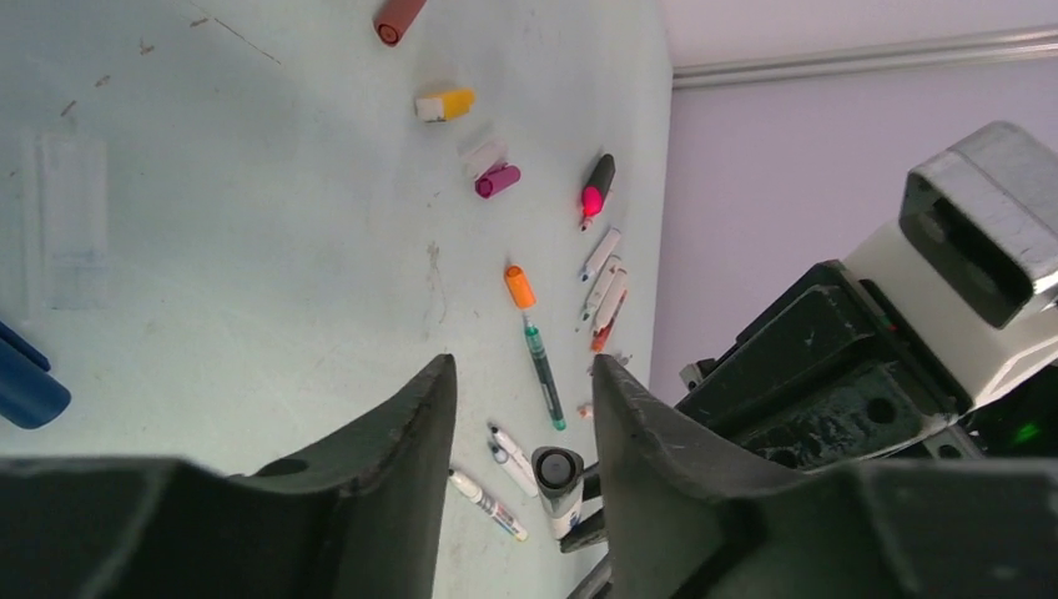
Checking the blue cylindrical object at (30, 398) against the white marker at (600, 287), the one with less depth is the blue cylindrical object.
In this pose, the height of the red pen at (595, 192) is 0.016 meters.
